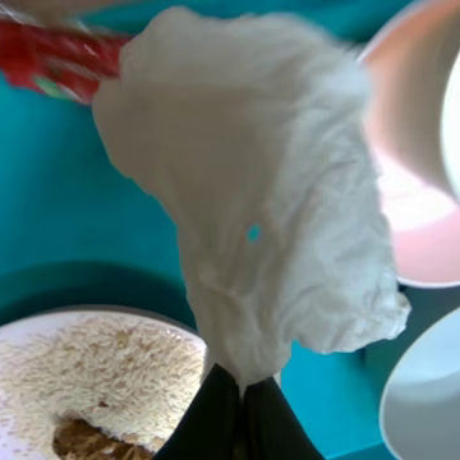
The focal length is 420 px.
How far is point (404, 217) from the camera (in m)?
0.217
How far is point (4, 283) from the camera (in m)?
0.201
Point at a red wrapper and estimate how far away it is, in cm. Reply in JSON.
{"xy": [54, 59], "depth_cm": 14.6}
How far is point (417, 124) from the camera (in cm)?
12.6
